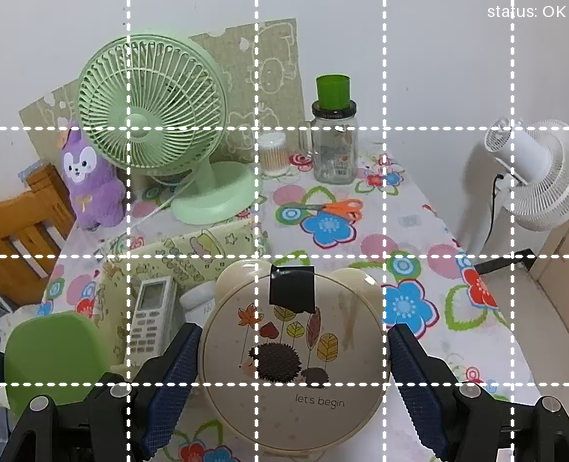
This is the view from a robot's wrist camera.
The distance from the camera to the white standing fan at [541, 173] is 49.6 cm.
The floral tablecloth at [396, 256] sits 39.6 cm from the camera.
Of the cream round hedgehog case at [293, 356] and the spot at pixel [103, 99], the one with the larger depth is the spot at pixel [103, 99].
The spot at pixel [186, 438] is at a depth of 25.5 cm.
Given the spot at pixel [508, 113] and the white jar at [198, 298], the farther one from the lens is the spot at pixel [508, 113].
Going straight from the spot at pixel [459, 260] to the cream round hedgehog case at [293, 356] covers 36.2 cm.
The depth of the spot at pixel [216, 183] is 53.9 cm.
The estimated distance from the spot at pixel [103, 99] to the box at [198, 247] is 22.1 cm.
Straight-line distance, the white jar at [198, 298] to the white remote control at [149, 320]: 6.4 cm.
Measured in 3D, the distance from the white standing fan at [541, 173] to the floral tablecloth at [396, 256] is 46.4 cm.
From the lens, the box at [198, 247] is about 34.5 cm away.
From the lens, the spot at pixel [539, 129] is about 51.6 cm away.
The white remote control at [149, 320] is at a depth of 30.4 cm.
